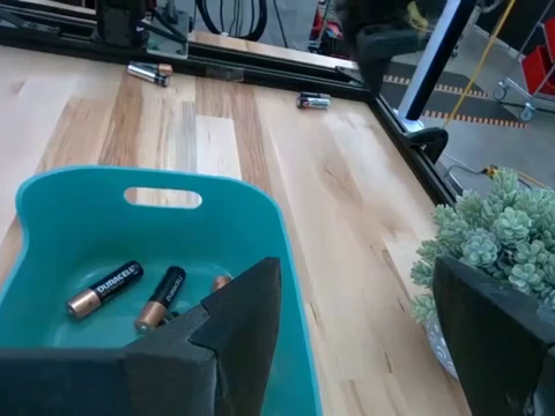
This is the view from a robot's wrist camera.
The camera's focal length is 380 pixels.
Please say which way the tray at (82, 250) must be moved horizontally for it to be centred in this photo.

right

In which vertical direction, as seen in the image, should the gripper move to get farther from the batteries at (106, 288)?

up

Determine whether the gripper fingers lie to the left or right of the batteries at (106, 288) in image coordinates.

right

